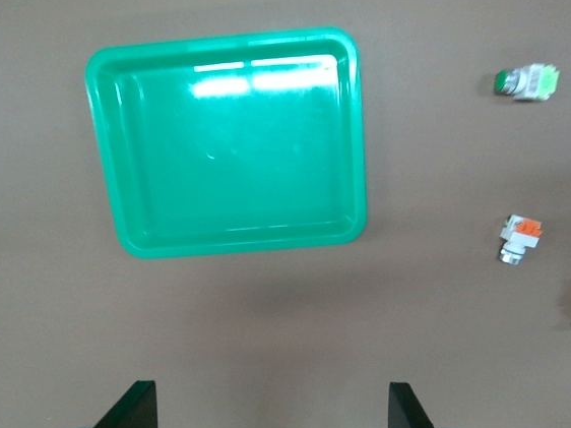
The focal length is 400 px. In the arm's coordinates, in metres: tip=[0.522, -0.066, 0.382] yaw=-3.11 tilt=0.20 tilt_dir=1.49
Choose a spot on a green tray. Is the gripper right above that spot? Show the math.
Green tray: pixel (231, 135)
Spot straight below the gripper: (297, 207)
Error right in the image ≈ -0.085 m
Error up in the image ≈ 0.097 m
Image right, in the arm's axes = (cos(yaw), sin(yaw)) = (cos(-3.11), sin(-3.11)) = (-1.000, -0.032)
Image up, in the arm's axes = (-sin(yaw), cos(yaw)) = (0.032, -1.000)
Move = error right × image right + error up × image up = -0.085 × (-1.000, -0.032) + 0.097 × (0.032, -1.000) = (0.088, -0.094) m
New position = tip + move = (0.522, -0.066) + (0.088, -0.094) = (0.610, -0.160) m
Distance to move = √(0.088² + (-0.094)²) = 0.129 m
Lined up (within 0.02 m)? 0.129 ≥ 0.02, so no
